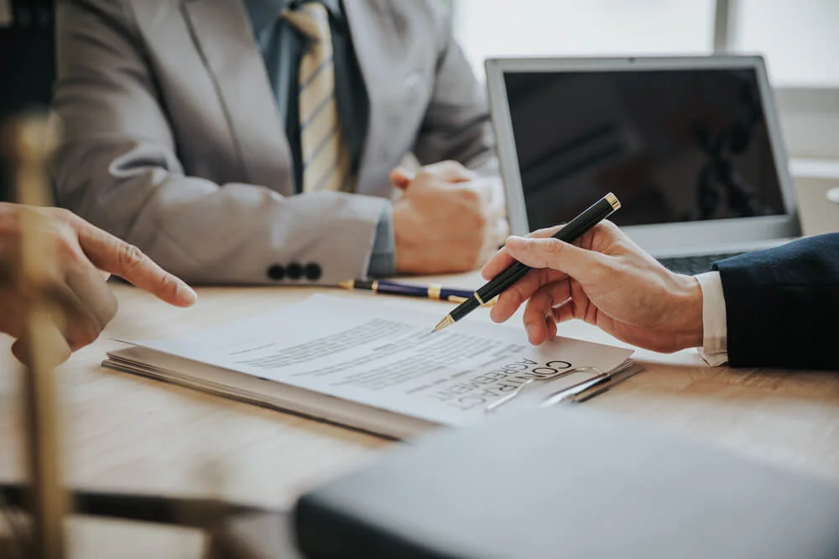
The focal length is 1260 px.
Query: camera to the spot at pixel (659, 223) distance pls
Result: Around 104.0 centimetres.
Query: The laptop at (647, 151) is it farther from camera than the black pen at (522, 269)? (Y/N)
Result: Y.
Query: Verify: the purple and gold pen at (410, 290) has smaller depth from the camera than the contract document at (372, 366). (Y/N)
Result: N.
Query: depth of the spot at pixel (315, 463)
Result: Around 63.1 centimetres.
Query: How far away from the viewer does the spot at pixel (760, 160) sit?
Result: Around 110.9 centimetres.
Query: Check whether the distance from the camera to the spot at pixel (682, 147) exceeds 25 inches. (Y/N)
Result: Y.
